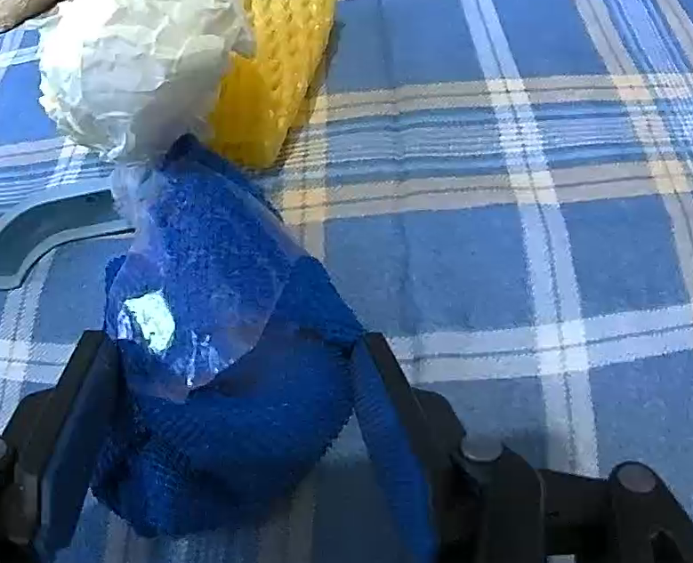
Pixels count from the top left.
<question>I need the actual distance from point (341, 60) to point (549, 177), not the on-screen one. Give it in metres.</question>
<answer>0.08 m</answer>
<question>the depth at point (341, 60)? Give it in metres.</question>
<answer>0.18 m</answer>
<question>At what distance from the camera does point (108, 502) appear? Give it in metres.</question>
<answer>0.11 m</answer>
